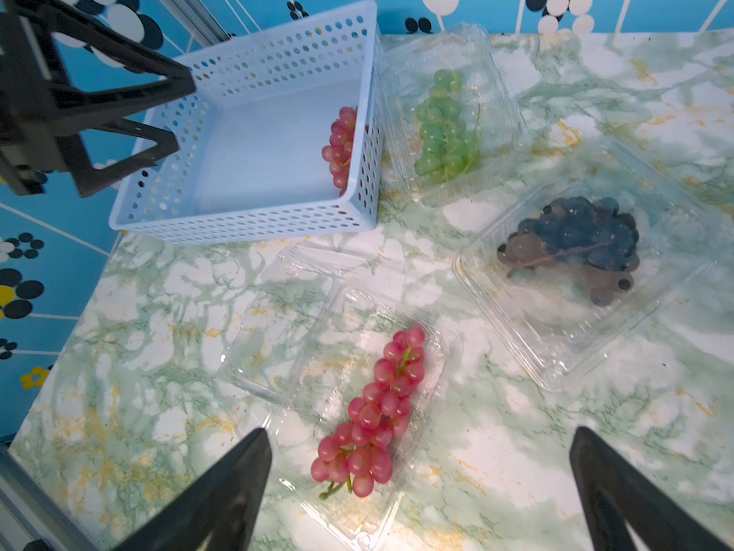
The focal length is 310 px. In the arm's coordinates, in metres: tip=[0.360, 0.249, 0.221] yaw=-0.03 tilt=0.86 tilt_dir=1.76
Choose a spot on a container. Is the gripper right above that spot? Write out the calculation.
Container: at (442, 75)
Going straight down, the gripper lands at: (468, 414)
Error right in the picture ≈ -0.007 m
Error up in the picture ≈ 0.350 m
Picture right, in the arm's axes = (cos(yaw), sin(yaw)) = (cos(-0.03), sin(-0.03)) = (1.000, -0.030)
Picture up, in the arm's axes = (-sin(yaw), cos(yaw)) = (0.030, 1.000)
Move = error right × picture right + error up × picture up = -0.007 × (1.000, -0.030) + 0.350 × (0.030, 1.000) = (0.003, 0.350) m
Target = tip + move = (0.360, 0.249) + (0.003, 0.350) = (0.363, 0.599) m
Distance to move = √(0.003² + 0.350²) = 0.350 m
Lined up (within 0.02 m)? 0.350 ≥ 0.02, so no
